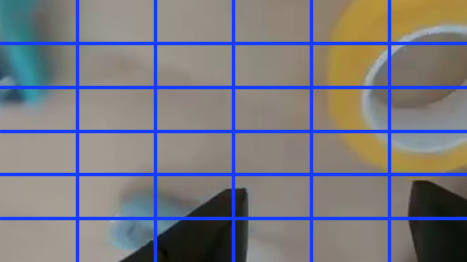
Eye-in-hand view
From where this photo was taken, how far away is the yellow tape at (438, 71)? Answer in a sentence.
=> The depth of the yellow tape at (438, 71) is 157 mm.
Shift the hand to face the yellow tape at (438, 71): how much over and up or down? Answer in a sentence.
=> In the plane normal to the approach direction, the tool must move to align with the yellow tape at (438, 71) by 44 mm right and 17 mm up.
